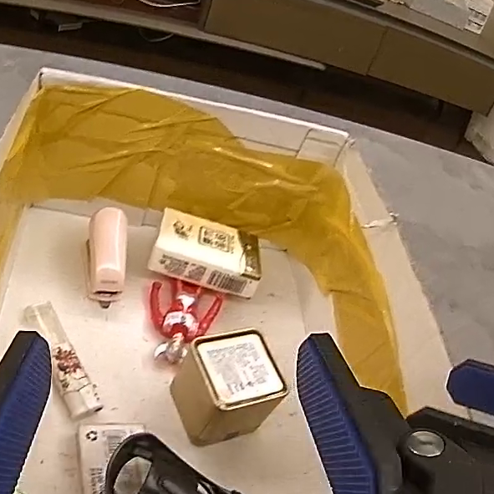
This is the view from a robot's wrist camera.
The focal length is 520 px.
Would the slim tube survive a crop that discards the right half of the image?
Yes
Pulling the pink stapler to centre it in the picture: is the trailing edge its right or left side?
Left
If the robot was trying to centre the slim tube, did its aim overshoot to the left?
No
